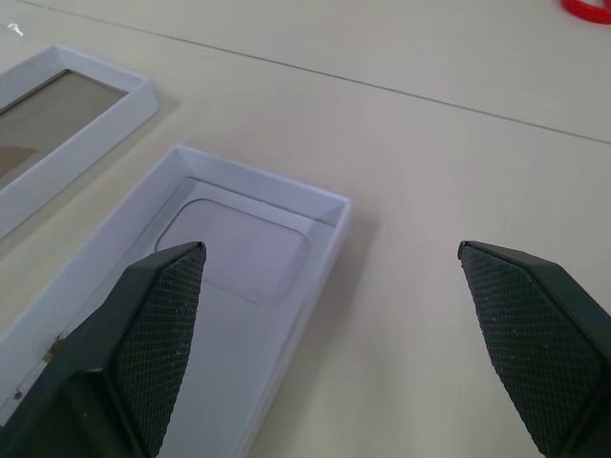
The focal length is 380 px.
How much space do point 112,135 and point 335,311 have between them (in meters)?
0.20

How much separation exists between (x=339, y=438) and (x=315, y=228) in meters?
0.11

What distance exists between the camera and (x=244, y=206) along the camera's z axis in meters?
0.24

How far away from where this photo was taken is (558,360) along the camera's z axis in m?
0.06

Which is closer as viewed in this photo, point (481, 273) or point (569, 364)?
point (569, 364)

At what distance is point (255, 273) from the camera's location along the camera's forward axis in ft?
0.69

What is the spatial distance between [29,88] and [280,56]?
0.700 ft

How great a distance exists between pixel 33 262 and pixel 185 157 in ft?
0.36

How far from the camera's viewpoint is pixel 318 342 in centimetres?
18.3

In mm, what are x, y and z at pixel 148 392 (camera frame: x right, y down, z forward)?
(-26, 29, 65)

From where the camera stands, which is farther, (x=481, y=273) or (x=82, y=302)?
(x=82, y=302)

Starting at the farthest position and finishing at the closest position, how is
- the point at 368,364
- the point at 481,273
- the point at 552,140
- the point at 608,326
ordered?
the point at 552,140 > the point at 368,364 > the point at 481,273 > the point at 608,326

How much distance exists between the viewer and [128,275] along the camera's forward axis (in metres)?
0.07

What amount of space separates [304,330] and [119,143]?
0.20 meters

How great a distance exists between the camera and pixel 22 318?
6.81 inches

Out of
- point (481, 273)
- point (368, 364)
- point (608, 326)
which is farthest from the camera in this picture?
point (368, 364)

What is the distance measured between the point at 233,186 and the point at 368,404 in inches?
5.69

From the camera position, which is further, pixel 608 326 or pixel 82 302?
pixel 82 302

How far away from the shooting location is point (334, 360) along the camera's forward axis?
178mm

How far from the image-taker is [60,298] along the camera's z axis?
0.619 ft

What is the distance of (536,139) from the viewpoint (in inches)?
9.94

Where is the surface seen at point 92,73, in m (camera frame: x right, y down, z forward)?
(-0.178, -0.133, 0.319)

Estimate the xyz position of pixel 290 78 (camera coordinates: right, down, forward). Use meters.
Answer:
(-0.008, -0.122, 0.306)
